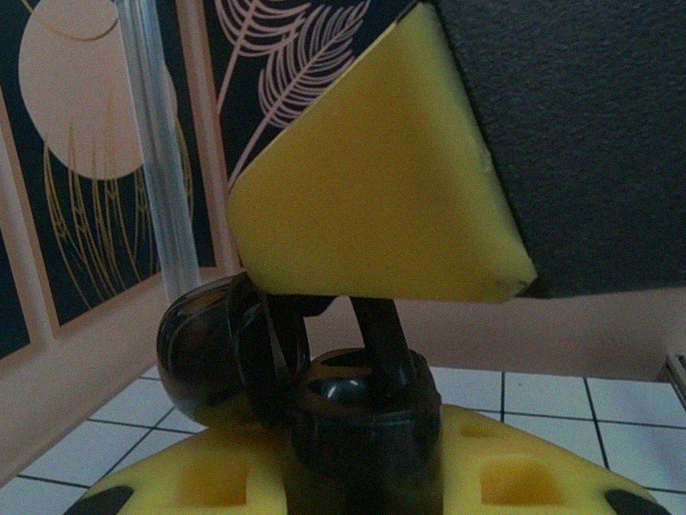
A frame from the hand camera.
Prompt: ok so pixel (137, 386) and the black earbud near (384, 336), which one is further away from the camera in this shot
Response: pixel (137, 386)

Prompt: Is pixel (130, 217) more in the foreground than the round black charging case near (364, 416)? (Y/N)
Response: N

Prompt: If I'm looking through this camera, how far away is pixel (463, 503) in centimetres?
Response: approximately 6.2 cm

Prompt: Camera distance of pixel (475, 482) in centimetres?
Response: approximately 6.6 cm

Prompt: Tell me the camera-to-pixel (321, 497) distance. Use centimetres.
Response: approximately 6.3 cm

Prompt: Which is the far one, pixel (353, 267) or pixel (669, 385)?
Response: pixel (669, 385)

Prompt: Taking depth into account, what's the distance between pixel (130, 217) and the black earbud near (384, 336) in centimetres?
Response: approximately 78.0 cm

